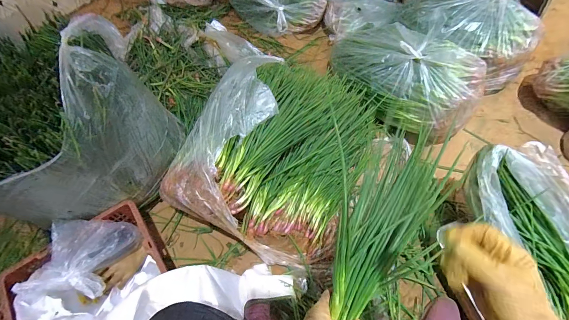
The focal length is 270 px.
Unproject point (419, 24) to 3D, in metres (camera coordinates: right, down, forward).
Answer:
(0.512, -0.513, 1.037)

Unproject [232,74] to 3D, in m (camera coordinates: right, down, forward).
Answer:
(-0.149, -0.243, 0.781)

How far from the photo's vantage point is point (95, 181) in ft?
1.98

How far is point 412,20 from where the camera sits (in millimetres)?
1053

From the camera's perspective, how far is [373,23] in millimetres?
1088

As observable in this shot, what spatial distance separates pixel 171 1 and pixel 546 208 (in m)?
1.46

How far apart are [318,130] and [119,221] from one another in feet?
2.01

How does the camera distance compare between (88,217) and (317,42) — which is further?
(317,42)

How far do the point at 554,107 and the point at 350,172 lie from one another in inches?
30.78

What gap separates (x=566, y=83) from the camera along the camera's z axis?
888 millimetres

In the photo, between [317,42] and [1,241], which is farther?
[317,42]

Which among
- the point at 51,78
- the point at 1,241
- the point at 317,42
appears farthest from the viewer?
the point at 317,42

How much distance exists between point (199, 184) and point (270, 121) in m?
0.23

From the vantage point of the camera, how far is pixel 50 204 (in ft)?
1.96

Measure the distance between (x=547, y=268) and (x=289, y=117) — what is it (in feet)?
2.15

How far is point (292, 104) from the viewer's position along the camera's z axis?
730 mm

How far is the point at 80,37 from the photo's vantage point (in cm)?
52.8

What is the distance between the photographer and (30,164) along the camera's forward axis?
469 millimetres

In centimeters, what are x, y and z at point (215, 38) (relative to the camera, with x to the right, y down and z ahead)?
(-27.8, -49.0, 110.6)

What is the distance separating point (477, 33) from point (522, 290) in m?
1.01

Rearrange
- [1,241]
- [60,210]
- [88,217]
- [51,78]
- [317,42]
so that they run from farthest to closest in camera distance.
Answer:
1. [317,42]
2. [1,241]
3. [88,217]
4. [60,210]
5. [51,78]

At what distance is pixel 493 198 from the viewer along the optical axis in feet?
1.77

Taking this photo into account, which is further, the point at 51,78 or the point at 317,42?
the point at 317,42
